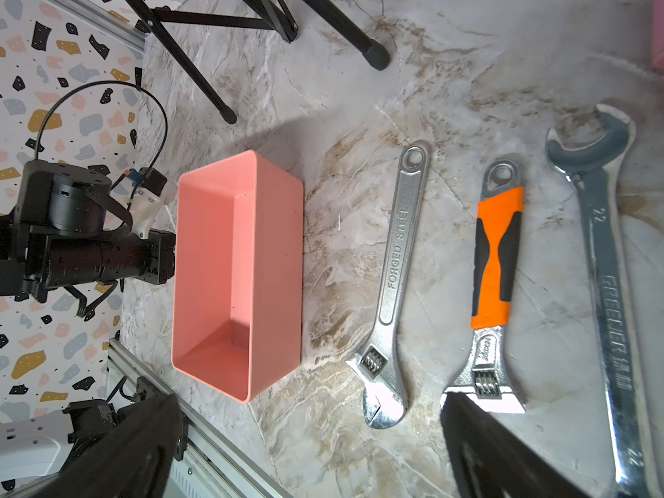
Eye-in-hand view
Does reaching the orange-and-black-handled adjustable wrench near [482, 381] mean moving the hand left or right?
right
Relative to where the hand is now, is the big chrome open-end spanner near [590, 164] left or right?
right
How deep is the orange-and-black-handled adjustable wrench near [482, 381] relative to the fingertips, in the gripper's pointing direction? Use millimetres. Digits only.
85
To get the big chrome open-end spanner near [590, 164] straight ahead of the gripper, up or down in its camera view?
up
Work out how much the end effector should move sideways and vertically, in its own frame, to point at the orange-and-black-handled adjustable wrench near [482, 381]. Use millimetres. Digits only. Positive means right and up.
128, -90
